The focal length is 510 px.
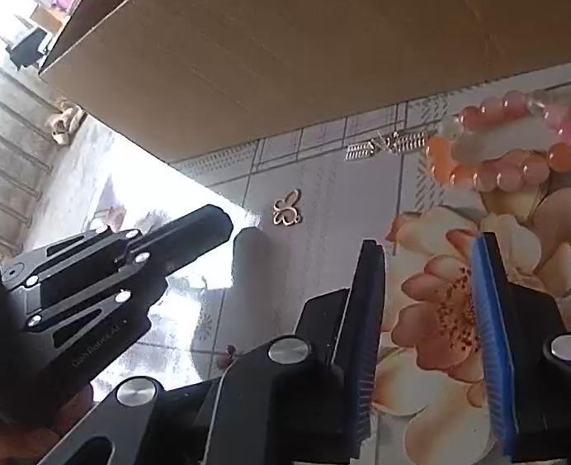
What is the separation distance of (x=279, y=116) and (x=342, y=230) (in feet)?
0.245

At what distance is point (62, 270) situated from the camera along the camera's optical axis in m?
0.239

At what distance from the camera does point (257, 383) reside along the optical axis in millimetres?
79

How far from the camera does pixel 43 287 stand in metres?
0.231

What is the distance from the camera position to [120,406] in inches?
3.07

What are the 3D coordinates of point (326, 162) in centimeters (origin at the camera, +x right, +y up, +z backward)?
(1.9, 3.3, -23.9)

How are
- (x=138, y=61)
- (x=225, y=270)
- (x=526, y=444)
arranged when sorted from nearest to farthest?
(x=526, y=444) → (x=138, y=61) → (x=225, y=270)

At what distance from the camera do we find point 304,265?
0.732 feet

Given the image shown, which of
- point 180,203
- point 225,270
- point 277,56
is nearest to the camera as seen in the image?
point 277,56

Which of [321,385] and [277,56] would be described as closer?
[321,385]

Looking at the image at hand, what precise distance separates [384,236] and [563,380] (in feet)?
0.427

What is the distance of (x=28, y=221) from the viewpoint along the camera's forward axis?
95.00 inches

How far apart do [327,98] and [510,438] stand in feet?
0.607

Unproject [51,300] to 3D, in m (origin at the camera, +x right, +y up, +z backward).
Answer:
(-0.117, -0.037, -0.231)

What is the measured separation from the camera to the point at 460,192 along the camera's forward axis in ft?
0.586

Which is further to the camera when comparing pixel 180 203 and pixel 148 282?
pixel 180 203

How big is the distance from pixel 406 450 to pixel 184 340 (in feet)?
0.471

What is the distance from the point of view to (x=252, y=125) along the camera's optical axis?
269 mm

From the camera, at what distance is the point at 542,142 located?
0.159 meters

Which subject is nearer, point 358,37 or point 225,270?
point 358,37

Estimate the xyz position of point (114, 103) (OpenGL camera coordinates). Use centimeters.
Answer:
(-10.6, 7.1, -28.8)

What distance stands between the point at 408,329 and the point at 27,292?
177mm

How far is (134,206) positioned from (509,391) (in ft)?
1.099
